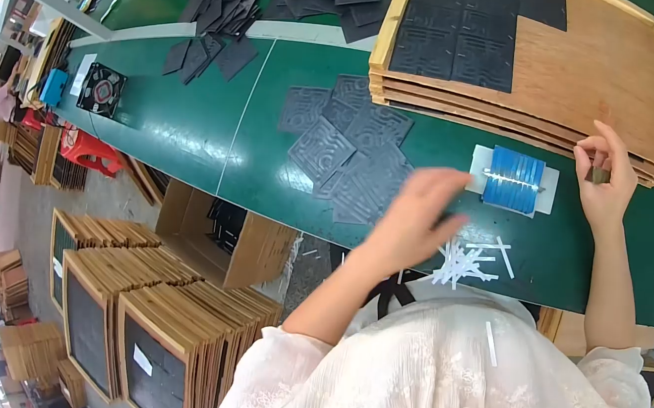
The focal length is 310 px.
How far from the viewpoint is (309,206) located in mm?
457

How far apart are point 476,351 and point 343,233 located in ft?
0.817

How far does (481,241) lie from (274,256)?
854 millimetres

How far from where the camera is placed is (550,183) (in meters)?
0.337

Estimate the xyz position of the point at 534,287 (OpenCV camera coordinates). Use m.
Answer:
(0.285, 0.124, 0.343)

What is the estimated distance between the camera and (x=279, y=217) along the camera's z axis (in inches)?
18.71

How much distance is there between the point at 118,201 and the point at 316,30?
172.2 cm

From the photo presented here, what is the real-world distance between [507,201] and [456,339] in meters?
0.192

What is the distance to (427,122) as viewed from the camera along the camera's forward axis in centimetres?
40.6

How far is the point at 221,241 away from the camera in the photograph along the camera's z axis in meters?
1.276

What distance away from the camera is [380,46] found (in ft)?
1.140

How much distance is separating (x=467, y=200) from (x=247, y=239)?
0.685 meters

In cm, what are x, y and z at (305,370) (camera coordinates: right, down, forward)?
(-3.1, 18.3, 30.0)

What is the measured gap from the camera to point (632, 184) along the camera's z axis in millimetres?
207

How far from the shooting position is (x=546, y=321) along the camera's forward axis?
0.674 meters

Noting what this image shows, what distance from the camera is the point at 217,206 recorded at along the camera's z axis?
1.274 m

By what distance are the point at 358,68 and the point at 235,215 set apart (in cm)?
104.8

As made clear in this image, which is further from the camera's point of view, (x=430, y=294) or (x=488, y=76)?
(x=430, y=294)

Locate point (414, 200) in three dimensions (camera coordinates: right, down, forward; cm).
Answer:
(9.0, -0.4, 30.6)
